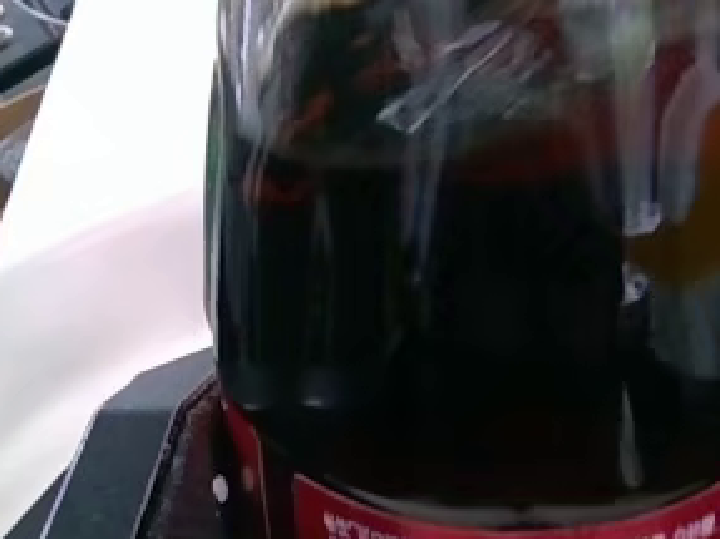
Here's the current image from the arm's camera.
how far away is the point at (x=555, y=156) from the camera in this shot
1: 20 centimetres
2: 11 centimetres
3: 6 centimetres
4: 3 centimetres
=> 3
Depth estimate for the point at (x=372, y=480), please.
1: 7 centimetres
2: 4 centimetres
3: 2 centimetres
=> 1
Quick one: depth of the point at (x=600, y=432)?
1: 30 centimetres
2: 6 centimetres
3: 14 centimetres
=> 2
How far away from the viewer does the point at (x=635, y=417) sit?
1: 2 centimetres
2: 1 centimetre
3: 4 centimetres
4: 6 centimetres
=> 4
Say the depth of the point at (x=528, y=379).
1: 1 centimetre
2: 6 centimetres
3: 3 centimetres
=> 2
